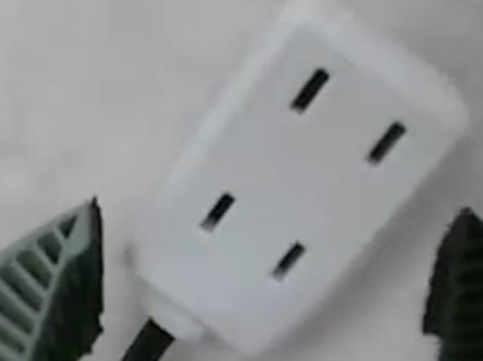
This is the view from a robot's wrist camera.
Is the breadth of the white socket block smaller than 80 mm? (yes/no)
yes

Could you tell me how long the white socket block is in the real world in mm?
63 mm

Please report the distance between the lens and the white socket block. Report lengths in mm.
133 mm

